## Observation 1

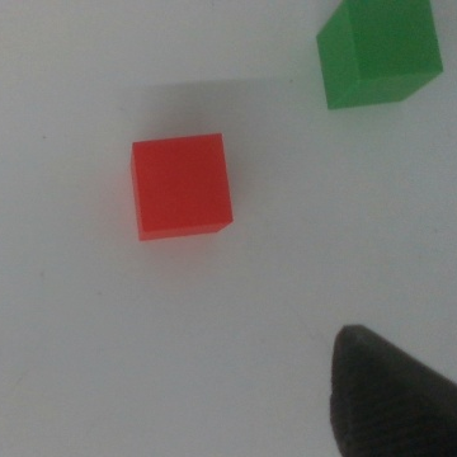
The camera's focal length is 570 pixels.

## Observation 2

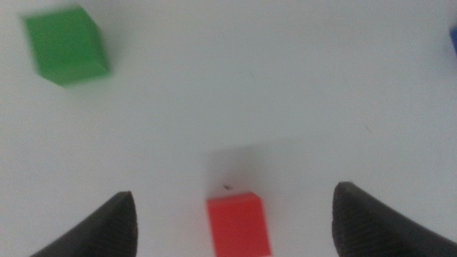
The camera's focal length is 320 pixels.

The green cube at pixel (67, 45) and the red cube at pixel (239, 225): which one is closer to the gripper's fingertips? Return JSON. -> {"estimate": "red cube"}
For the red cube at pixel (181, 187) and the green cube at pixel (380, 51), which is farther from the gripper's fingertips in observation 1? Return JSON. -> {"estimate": "green cube"}
